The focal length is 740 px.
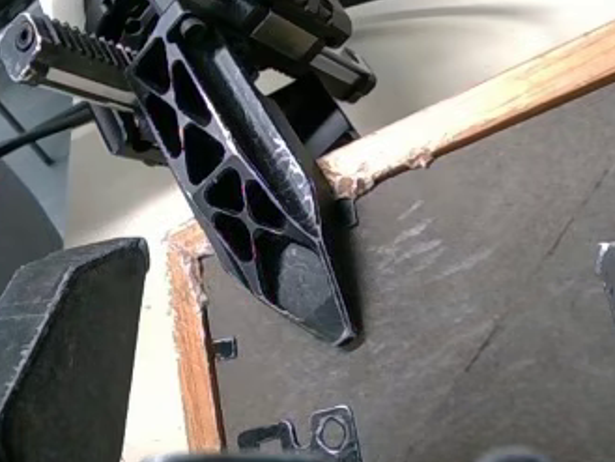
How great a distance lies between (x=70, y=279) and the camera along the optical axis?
0.077 metres

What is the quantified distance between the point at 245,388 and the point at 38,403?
78 mm

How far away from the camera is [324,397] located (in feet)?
0.433

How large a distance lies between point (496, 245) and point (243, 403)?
5.5 centimetres

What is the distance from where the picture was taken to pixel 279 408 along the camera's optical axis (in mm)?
135

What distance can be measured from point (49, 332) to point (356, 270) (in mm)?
74

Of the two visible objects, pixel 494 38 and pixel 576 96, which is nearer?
pixel 576 96

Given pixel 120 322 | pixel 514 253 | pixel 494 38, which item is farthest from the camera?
pixel 494 38

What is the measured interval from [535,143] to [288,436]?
0.068 metres

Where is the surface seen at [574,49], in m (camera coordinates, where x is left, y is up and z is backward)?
(-0.047, 0.032, -0.129)

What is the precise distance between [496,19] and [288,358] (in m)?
0.172

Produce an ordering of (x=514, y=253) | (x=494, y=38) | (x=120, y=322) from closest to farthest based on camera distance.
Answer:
(x=120, y=322)
(x=514, y=253)
(x=494, y=38)

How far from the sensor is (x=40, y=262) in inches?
3.28

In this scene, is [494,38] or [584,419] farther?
[494,38]

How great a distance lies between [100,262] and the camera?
3.36 inches

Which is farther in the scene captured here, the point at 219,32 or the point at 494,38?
the point at 494,38

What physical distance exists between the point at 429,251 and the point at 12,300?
0.077m

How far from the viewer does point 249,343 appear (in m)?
0.143

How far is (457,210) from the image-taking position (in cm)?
13.2

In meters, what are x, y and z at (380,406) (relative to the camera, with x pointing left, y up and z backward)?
(-0.013, -0.030, -0.126)

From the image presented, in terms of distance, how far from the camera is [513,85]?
0.438 feet

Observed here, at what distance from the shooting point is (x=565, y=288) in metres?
0.118

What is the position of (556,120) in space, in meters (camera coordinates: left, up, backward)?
(-0.044, 0.019, -0.128)
